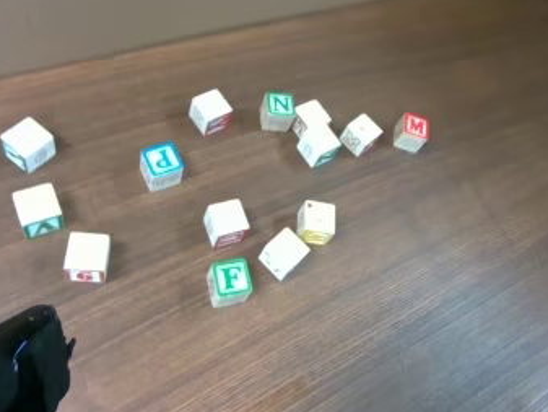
Compared with the fingertips, the animal cube at <26, 142> sits off to the side by 252 millimeters to the left.
The range from the camera to the animal cube at <26, 142> is 445 millimeters.
Measured along the approach axis, the fingertips are short of the bee-and-Y cube at <226, 223> by 315 millimeters.
The arm's lateral step to align the jaws with the bee-and-Y cube at <226, 223> is 85 millimeters to the left.
